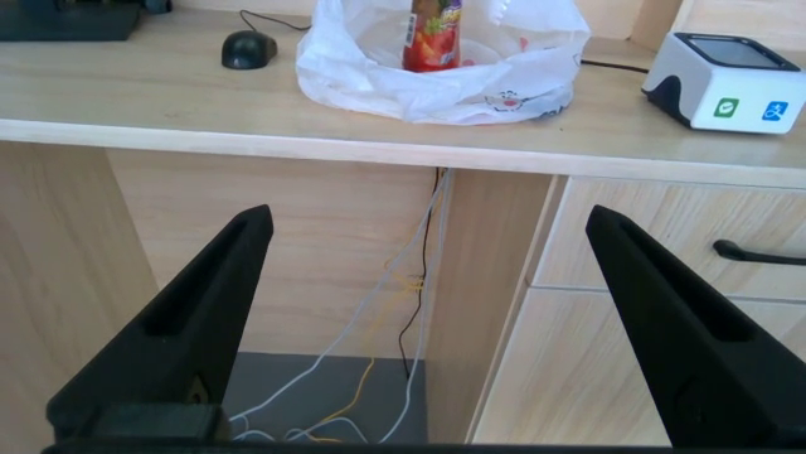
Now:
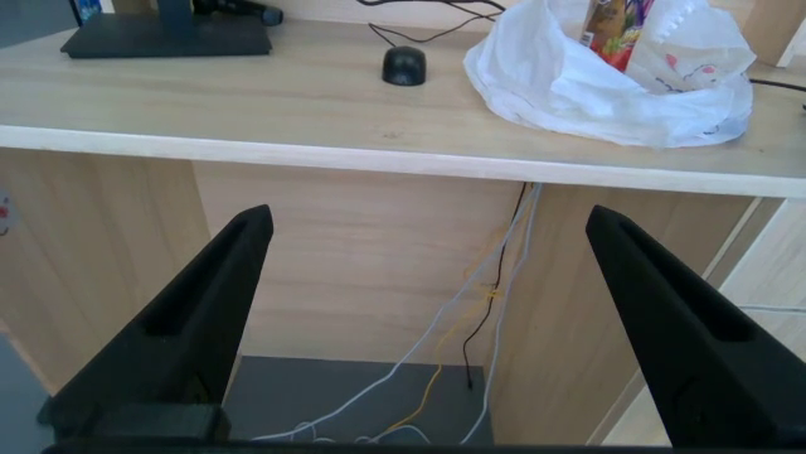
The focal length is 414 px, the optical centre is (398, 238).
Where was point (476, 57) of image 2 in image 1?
[308, 40]
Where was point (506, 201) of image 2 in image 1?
[422, 190]
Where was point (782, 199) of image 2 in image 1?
[568, 177]
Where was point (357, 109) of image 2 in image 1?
[169, 90]
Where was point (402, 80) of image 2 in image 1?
[240, 64]
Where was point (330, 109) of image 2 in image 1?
[141, 90]
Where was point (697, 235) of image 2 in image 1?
[524, 216]
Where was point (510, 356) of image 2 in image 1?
[435, 347]
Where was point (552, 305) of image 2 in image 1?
[455, 295]
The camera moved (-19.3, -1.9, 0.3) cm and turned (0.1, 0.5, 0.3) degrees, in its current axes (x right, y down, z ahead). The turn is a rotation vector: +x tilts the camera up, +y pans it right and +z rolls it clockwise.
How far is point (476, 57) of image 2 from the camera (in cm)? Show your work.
In image 1: (308, 40)
Lens distortion: small
With the camera's turn undone = (308, 40) rotated by (-0.1, -0.5, -0.3) degrees = (303, 41)
Parallax in x = 303 - 476 = -173 px
Pixels from centre = 303 - 398 = -95 px
Depth = (focal length · move right - pixels from centre · move ahead) / parallax = (414 · (-19.3) - (-95) · 0.3) / (-173) = (-7990.2 - (-28.5)) / (-173) = -7961.7 / (-173) = 46.0 cm
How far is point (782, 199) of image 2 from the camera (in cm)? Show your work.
In image 1: (568, 177)
Lens distortion: small
With the camera's turn undone = (568, 177) rotated by (-0.1, -0.5, -0.3) degrees = (563, 177)
Parallax in x = 563 - 782 = -219 px
Pixels from centre = 563 - 398 = 165 px
Depth = (focal length · move right - pixels from centre · move ahead) / parallax = (414 · (-19.3) - 165 · 0.3) / (-219) = (-7990.2 - 49.5) / (-219) = -8039.7 / (-219) = 36.7 cm
